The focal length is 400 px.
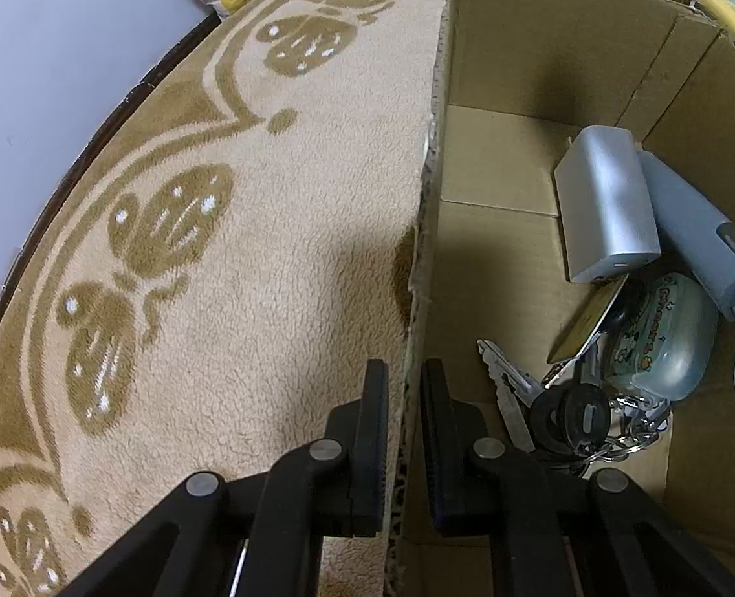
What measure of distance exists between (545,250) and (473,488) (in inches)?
5.75

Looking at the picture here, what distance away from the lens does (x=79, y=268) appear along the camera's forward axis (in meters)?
0.245

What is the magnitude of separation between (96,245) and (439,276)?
24.8cm

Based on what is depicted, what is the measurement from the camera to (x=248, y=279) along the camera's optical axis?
213 mm

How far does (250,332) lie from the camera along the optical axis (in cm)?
20.2

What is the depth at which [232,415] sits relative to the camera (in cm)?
18.9

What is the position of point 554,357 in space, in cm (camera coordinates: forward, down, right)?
(17.0, 2.9, 8.6)

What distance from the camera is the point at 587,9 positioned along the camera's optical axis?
126 mm

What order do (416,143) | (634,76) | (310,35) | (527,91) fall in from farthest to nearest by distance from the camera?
(310,35) → (416,143) → (527,91) → (634,76)

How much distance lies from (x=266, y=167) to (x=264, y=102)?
0.222 ft

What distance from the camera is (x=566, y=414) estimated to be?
0.482 ft

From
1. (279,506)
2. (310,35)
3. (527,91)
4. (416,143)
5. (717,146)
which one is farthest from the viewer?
(310,35)

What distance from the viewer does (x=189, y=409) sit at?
193mm

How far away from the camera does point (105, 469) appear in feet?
0.622

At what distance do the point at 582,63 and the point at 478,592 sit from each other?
26.6 centimetres

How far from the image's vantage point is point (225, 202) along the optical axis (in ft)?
0.774

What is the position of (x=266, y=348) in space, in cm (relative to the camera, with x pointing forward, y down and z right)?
(19.7, 2.6, -5.1)

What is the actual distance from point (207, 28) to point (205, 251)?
1111 mm

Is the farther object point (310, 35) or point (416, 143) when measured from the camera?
point (310, 35)

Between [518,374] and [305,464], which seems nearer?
[305,464]

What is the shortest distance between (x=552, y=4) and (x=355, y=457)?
194 mm

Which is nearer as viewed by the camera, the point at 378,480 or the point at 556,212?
the point at 378,480

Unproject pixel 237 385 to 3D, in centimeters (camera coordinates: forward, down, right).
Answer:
(19.3, 4.5, -6.6)
